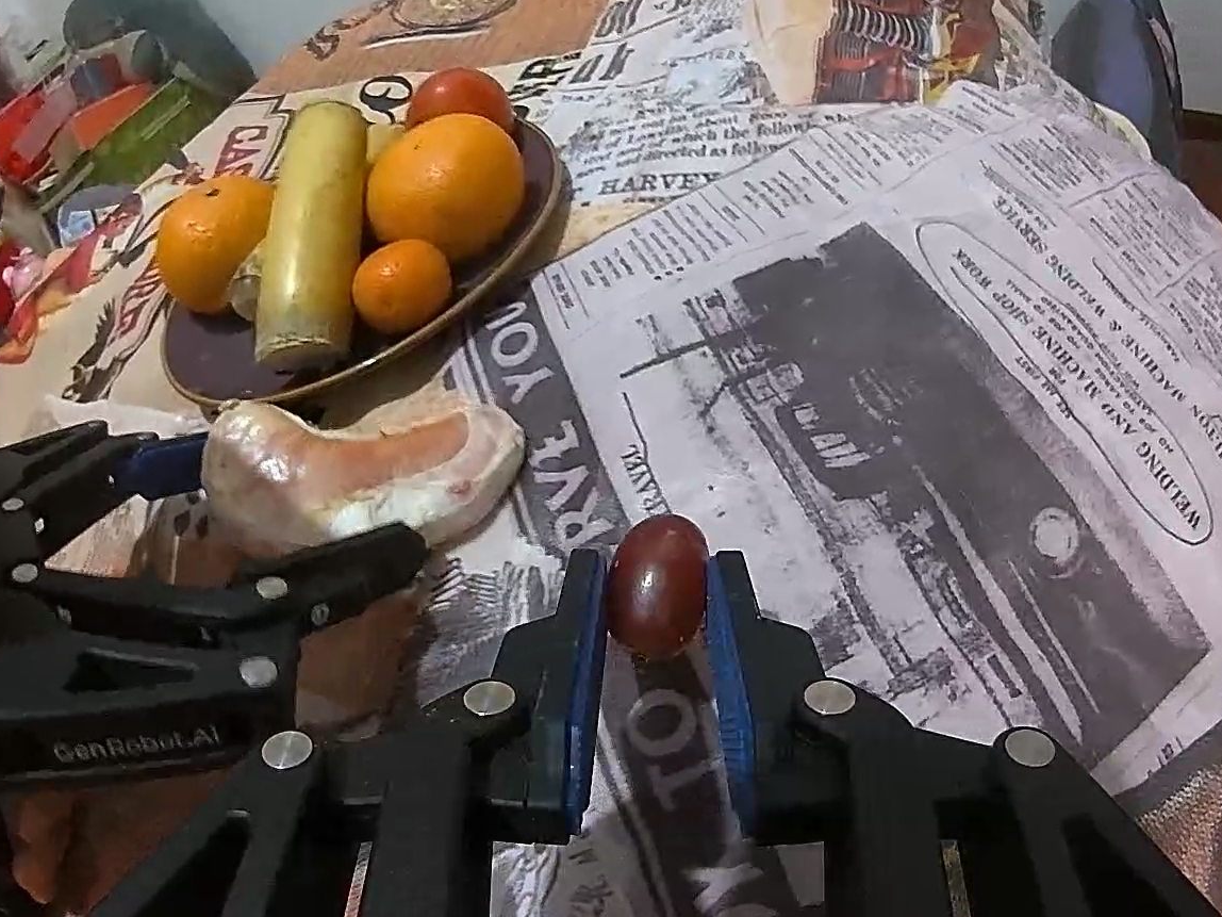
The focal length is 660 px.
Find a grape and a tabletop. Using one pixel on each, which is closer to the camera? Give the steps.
Grape: at (658, 585), depth: about 11.6 cm
Tabletop: at (988, 370), depth: about 16.6 cm
Depths: 11.6 < 16.6
Closer: grape
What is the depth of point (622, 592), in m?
0.119
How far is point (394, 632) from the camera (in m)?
0.160
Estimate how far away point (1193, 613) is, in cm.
11.4
